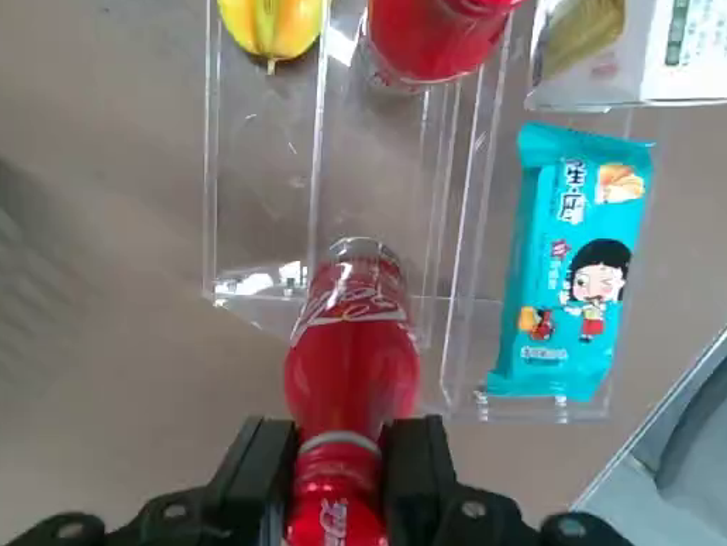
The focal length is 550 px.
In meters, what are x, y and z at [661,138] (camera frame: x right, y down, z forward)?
(0.225, -0.101, 0.402)

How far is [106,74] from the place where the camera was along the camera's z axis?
0.369m

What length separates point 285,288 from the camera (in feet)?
1.357

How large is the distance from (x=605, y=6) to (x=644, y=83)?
36mm

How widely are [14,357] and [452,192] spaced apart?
35.2cm

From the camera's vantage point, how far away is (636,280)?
430mm

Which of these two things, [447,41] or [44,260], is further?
[44,260]

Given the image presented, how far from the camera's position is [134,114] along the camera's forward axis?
377mm

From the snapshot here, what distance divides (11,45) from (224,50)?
0.138m

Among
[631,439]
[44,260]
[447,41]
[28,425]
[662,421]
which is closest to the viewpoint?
[447,41]

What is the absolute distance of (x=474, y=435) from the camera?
45.6 centimetres

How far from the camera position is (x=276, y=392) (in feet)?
1.431

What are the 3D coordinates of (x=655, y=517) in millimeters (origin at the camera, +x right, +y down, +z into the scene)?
(500, 417, 910)

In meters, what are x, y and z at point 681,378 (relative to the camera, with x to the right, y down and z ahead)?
(0.272, 0.091, 0.455)

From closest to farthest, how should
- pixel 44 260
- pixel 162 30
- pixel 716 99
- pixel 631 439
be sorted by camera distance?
pixel 716 99 → pixel 162 30 → pixel 44 260 → pixel 631 439

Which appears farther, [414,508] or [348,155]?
[348,155]

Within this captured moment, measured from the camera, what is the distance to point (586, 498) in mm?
480

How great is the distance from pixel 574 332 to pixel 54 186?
1.163ft

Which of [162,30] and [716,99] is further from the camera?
[162,30]

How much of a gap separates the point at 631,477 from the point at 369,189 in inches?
30.43

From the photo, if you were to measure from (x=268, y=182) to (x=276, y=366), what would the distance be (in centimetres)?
14.3

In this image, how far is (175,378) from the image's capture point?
428 millimetres

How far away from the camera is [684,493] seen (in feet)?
2.924
